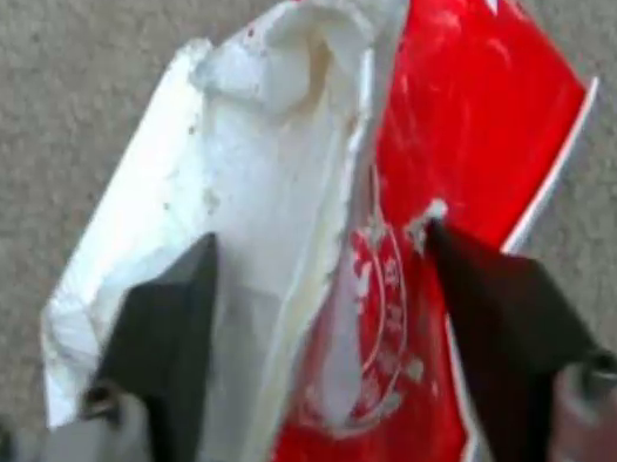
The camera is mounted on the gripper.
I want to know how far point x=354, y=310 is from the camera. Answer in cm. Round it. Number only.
12
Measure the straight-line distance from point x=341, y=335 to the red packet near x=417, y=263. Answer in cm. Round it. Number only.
2
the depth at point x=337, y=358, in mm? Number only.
116
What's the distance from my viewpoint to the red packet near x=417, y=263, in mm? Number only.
123
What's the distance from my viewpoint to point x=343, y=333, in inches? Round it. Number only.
5
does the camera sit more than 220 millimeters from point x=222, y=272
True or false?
false
